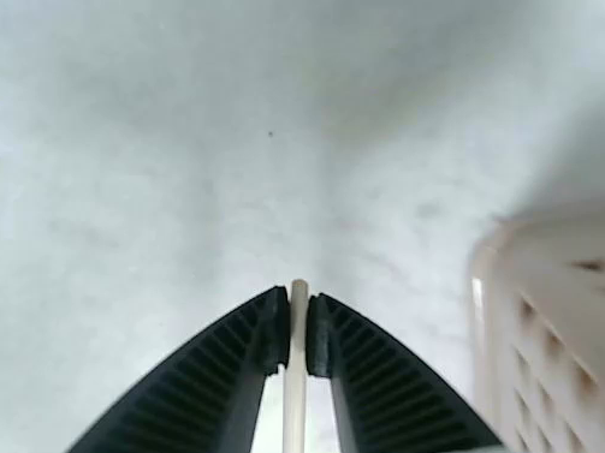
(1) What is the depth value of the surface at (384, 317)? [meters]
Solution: About 0.159m.
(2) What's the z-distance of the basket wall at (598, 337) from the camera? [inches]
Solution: 4.4in, roughly.
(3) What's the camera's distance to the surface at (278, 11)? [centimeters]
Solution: Maybe 12.5cm.
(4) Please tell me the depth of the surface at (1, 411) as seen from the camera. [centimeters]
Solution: The depth is 17.0cm.
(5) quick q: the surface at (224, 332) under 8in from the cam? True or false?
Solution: True
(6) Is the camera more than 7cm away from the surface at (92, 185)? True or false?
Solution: True
